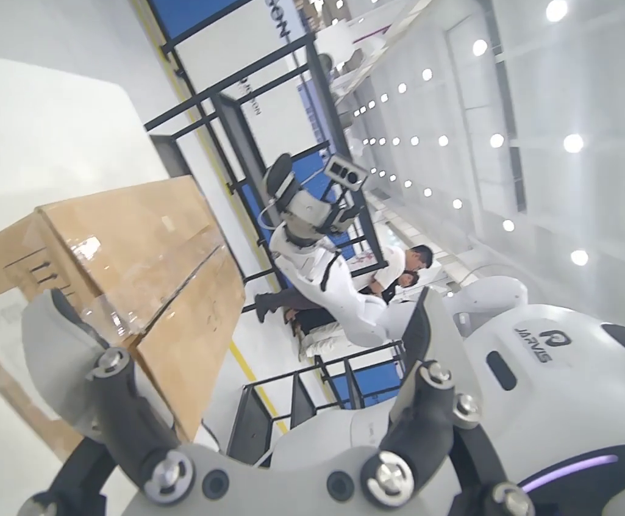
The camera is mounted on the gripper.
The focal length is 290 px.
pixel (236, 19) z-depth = 2.59 m
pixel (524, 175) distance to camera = 4.75 m
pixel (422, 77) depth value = 5.49 m
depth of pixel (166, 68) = 2.63 m
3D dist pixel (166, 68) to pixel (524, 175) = 5.07 m
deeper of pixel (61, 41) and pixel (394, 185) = pixel (394, 185)
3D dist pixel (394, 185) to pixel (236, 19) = 4.65 m
